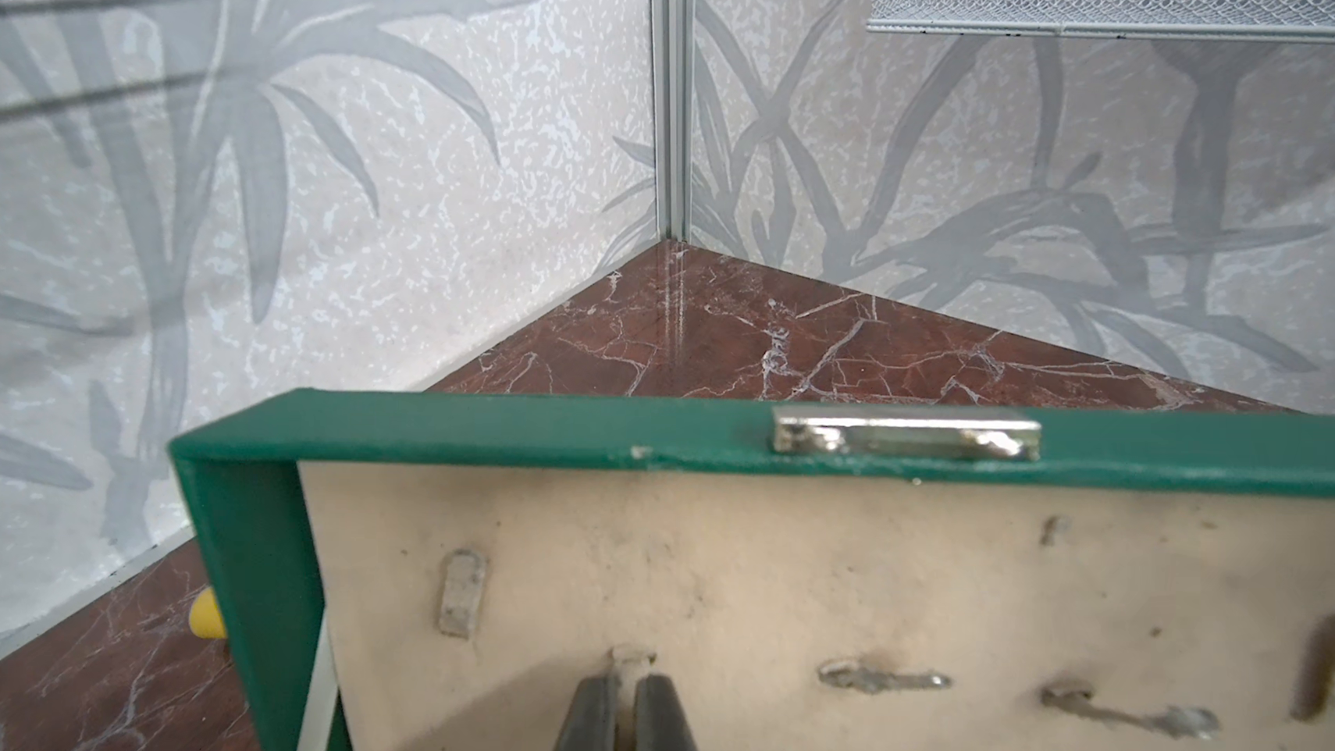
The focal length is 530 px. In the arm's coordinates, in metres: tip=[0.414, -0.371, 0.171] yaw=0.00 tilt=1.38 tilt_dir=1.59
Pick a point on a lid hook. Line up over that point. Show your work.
Lid hook: at (632, 658)
Spot straight below the gripper: below the picture
Gap right in the picture ≈ 0.001 m
Gap up in the picture ≈ 0.011 m
Picture right, in the arm's axes = (cos(yaw), sin(yaw)) = (cos(0.00), sin(0.00)) = (1.000, 0.000)
Picture up, in the arm's axes = (-sin(yaw), cos(yaw)) = (0.000, 1.000)
Move = gap right × picture right + gap up × picture up = 0.001 × (1.000, 0.000) + 0.011 × (0.000, 1.000) = (0.001, 0.011) m
Target = tip + move = (0.414, -0.371) + (0.001, 0.011) = (0.415, -0.360) m
Distance to move = √(0.001² + 0.011²) = 0.011 m
Already lined up (within 0.02 m)? 0.011 < 0.02, so yes
